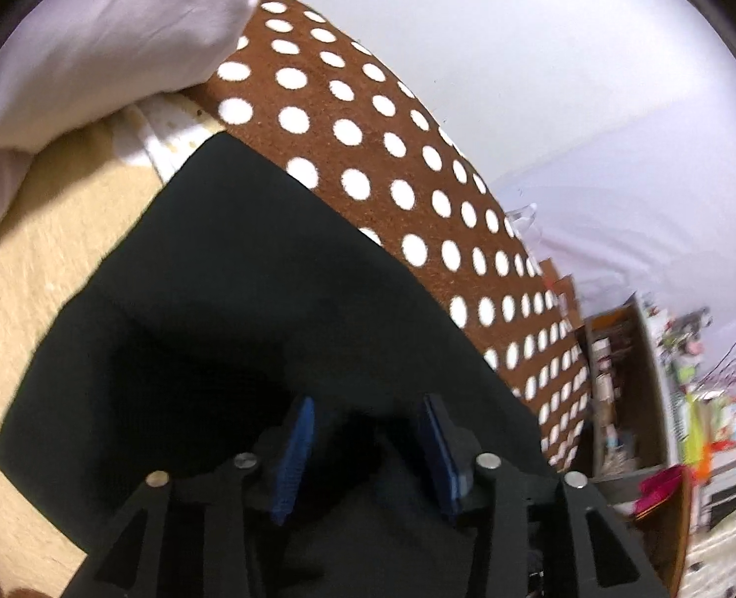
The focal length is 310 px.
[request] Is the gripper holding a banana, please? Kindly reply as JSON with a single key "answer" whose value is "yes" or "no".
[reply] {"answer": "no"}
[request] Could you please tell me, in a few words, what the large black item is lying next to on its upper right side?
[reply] Brown fabric with white polka dots
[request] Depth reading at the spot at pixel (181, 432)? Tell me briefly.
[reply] Close to 10.5 centimetres.
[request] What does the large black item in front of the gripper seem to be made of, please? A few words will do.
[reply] Cloth or fabric
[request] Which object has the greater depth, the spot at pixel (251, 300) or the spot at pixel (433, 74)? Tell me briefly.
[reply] The spot at pixel (433, 74), by depth.
